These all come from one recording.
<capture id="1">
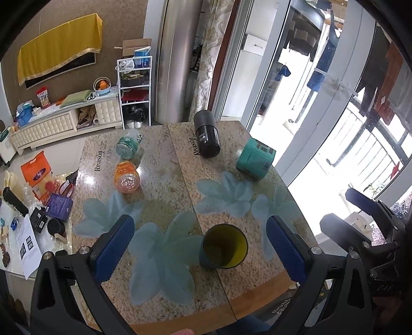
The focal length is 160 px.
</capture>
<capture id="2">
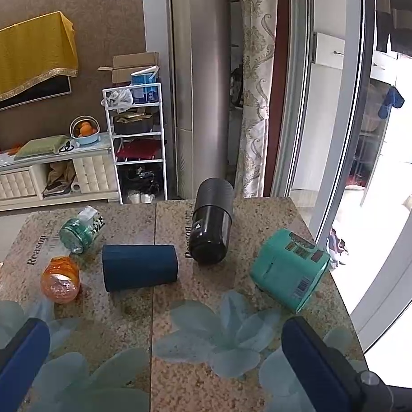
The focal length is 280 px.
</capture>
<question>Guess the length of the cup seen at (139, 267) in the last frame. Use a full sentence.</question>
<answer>The actual length of the cup seen at (139, 267) in the last frame is close to 11.6 centimeters.</answer>
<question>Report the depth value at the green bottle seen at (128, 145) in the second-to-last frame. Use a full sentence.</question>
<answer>Seen from the camera, the green bottle seen at (128, 145) in the second-to-last frame lies at a depth of 39.8 centimeters.</answer>
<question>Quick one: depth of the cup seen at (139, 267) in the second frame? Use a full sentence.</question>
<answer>From where the picture was taken, the cup seen at (139, 267) in the second frame is about 41.7 centimeters away.</answer>
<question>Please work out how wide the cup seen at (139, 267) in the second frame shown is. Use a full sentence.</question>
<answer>The cup seen at (139, 267) in the second frame shown has a width of 6.9 centimeters.</answer>
